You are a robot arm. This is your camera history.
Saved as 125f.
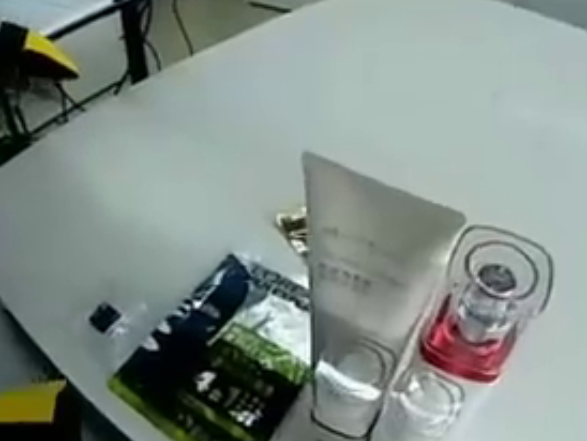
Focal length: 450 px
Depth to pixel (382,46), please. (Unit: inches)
26.9 in
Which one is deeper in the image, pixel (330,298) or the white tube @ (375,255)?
pixel (330,298)
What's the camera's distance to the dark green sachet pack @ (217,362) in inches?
11.5 in
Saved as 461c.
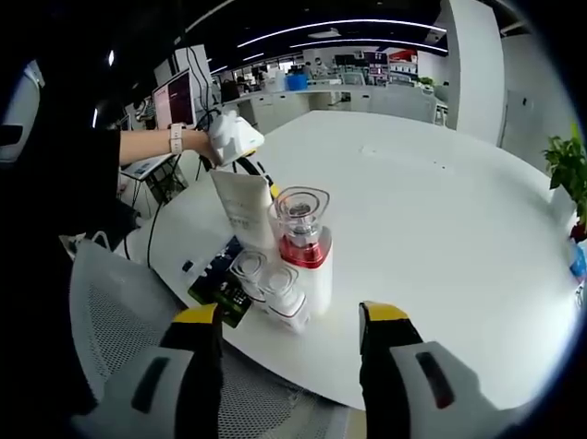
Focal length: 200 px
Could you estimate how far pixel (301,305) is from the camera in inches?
6.3 in
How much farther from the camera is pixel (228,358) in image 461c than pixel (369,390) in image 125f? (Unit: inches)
1.3 in
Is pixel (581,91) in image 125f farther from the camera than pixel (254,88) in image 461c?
no
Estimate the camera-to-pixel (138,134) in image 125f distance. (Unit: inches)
19.6 in
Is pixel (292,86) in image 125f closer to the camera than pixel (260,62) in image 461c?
yes
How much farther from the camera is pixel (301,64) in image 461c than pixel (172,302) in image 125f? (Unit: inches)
140.4 in
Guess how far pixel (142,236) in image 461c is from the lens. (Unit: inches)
15.8 in
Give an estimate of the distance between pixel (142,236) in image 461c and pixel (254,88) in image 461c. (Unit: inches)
156.8 in
